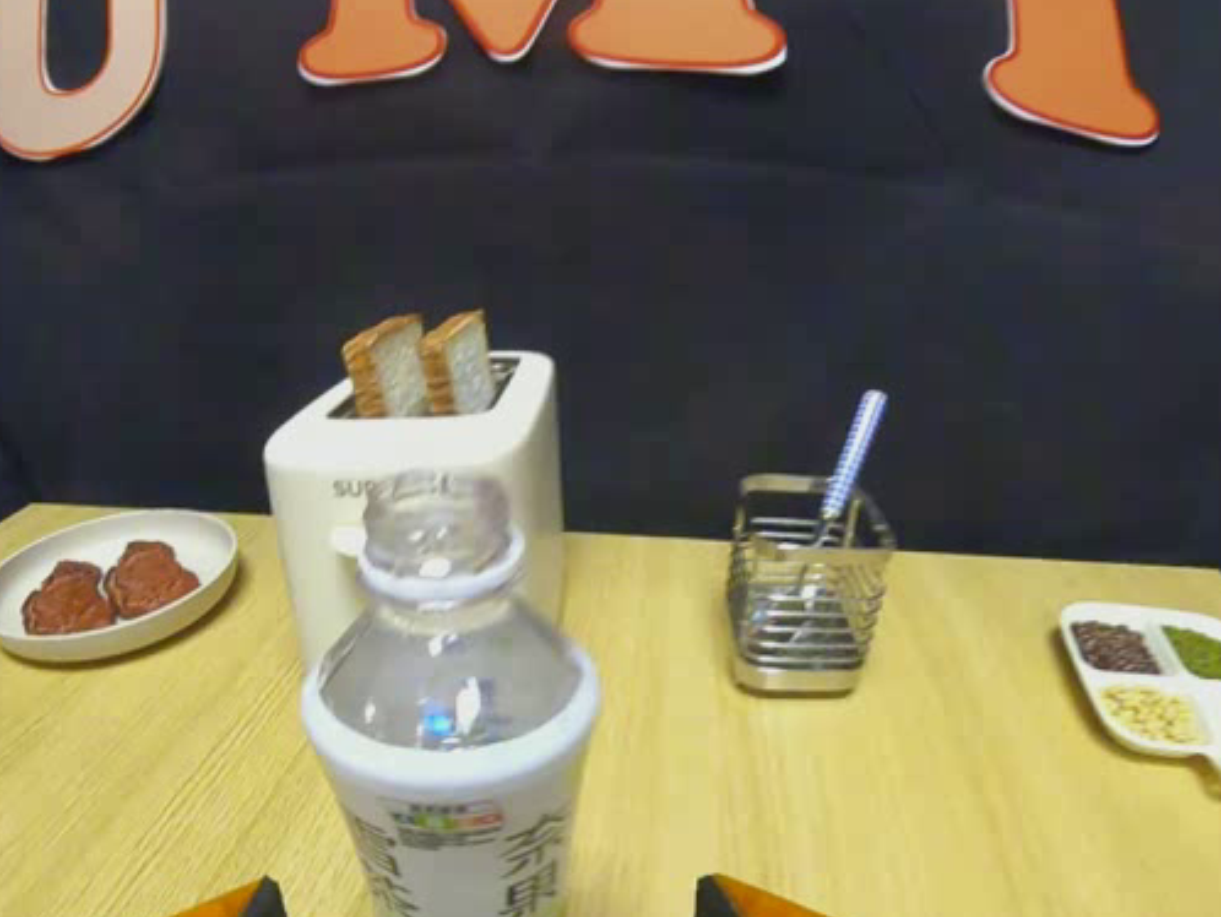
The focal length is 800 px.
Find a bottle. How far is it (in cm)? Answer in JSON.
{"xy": [445, 695], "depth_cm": 13.4}
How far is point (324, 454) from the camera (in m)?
0.330
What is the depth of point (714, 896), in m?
0.136
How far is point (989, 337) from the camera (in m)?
0.458
